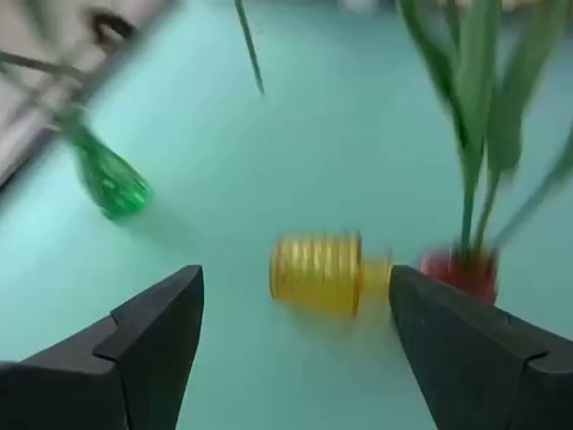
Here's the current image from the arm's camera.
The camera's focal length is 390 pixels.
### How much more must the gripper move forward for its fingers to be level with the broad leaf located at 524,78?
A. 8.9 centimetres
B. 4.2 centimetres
A.

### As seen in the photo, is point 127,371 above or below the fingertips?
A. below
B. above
A.

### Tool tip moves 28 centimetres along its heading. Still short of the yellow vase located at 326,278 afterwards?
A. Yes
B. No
B.

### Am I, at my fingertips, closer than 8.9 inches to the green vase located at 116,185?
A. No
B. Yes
A.

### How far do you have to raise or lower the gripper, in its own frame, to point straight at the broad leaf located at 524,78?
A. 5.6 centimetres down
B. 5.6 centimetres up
B.

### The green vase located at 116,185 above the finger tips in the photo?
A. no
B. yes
B.

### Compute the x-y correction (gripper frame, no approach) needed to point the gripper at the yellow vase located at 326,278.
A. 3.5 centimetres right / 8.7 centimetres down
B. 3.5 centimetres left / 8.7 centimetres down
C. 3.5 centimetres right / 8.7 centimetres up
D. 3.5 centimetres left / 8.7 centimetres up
A.

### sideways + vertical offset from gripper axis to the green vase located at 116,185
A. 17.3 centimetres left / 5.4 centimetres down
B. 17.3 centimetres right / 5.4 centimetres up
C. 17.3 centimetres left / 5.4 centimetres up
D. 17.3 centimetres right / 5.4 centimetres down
A.

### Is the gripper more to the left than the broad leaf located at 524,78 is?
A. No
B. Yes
B.

